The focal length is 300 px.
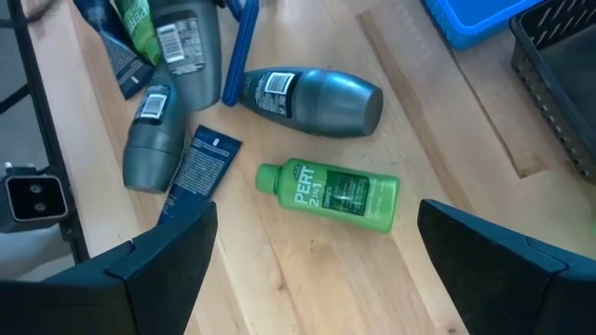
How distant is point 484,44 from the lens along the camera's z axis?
20.2 centimetres

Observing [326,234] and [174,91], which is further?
[174,91]

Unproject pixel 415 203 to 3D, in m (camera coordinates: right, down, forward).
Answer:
(0.082, 0.025, 0.210)

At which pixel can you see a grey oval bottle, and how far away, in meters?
(307, 98), 0.195 meters

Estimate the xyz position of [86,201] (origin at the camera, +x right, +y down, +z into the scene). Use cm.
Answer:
(-21.2, 3.5, 30.3)

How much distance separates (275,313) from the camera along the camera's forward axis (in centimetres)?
23.7

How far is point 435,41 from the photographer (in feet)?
0.695

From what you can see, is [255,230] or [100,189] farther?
[100,189]

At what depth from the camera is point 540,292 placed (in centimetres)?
6.1

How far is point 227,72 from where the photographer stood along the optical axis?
0.236 metres

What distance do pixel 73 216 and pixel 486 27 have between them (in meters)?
0.373

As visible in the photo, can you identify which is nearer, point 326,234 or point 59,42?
point 326,234

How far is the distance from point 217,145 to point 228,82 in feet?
0.174

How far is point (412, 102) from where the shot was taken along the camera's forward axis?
21.4 centimetres

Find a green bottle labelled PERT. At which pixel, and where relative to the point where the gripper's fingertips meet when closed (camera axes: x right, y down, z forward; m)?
(331,194), offset (0.012, -0.001, 0.090)

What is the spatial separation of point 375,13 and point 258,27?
0.096m

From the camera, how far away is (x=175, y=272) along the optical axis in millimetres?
77

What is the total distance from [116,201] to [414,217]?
0.268 metres

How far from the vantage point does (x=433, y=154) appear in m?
0.208
